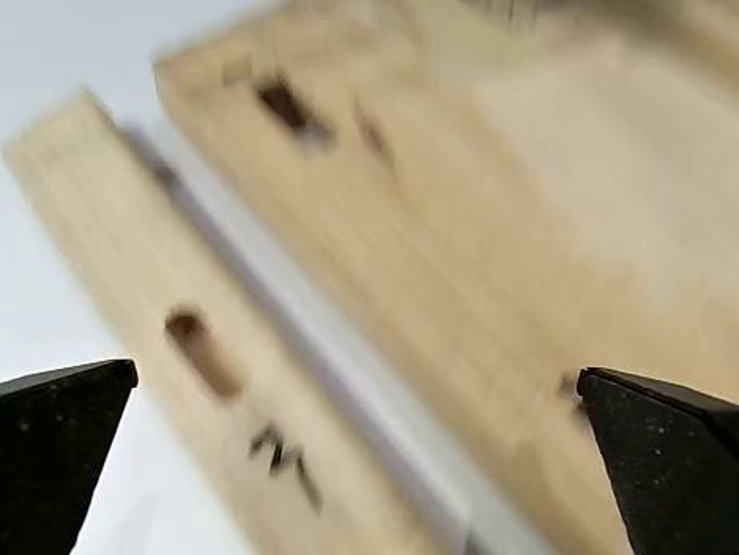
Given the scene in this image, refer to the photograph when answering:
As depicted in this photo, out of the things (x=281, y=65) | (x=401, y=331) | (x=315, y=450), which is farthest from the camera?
(x=281, y=65)

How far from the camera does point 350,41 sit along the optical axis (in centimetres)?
20.3

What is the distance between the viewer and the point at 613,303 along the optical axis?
14.8 cm

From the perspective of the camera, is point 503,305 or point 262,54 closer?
point 503,305

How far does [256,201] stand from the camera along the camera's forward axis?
0.560 feet

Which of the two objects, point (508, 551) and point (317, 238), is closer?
point (508, 551)

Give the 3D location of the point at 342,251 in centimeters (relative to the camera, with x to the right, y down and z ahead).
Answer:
(-0.9, -0.8, 15.8)

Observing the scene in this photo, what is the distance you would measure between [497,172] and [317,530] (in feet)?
0.428

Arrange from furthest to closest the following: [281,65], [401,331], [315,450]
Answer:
[281,65] → [401,331] → [315,450]

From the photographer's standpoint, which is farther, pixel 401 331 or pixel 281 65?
pixel 281 65

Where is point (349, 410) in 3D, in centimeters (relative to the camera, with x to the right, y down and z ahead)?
(-0.6, 3.9, 13.7)

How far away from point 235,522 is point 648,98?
20.4cm

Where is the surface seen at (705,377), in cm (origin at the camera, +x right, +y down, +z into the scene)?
(9.1, 2.7, 12.7)

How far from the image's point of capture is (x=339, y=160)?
0.175m

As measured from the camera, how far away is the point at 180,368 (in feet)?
0.413

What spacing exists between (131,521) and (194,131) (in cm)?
13.3

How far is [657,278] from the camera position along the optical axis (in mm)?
151

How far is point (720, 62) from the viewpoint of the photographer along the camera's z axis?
202 mm

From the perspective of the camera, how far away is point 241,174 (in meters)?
0.173

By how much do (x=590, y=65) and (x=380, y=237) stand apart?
0.115 m

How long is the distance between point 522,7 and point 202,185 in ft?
0.496

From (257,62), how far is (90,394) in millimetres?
152

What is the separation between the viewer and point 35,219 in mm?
174
